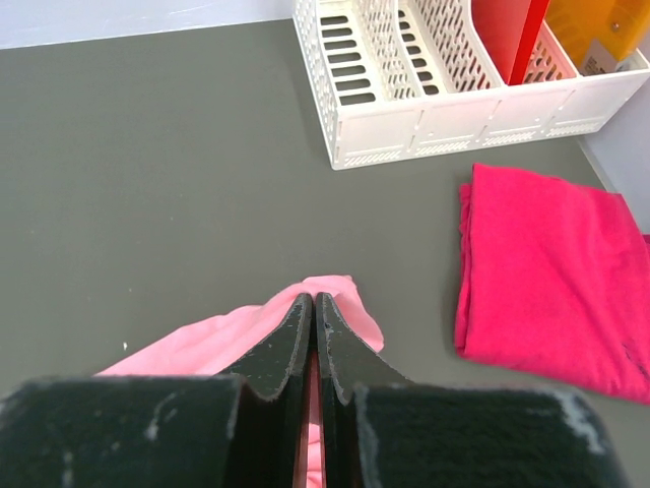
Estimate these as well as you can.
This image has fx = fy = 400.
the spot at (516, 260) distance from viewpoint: 36 centimeters.
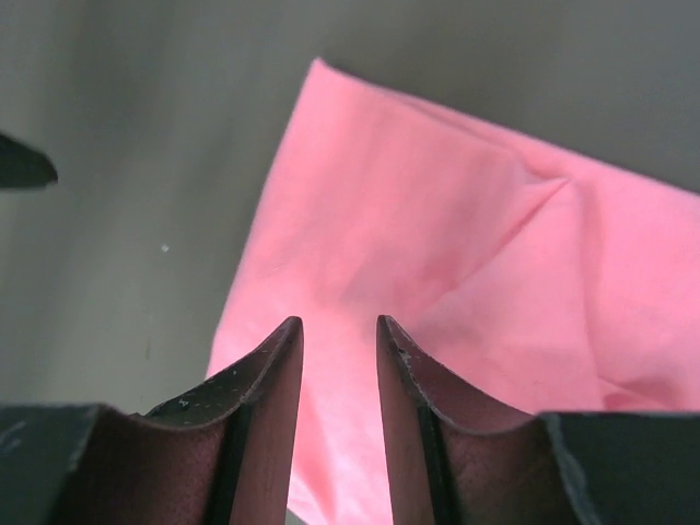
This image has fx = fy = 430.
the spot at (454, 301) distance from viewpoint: 16 centimeters.
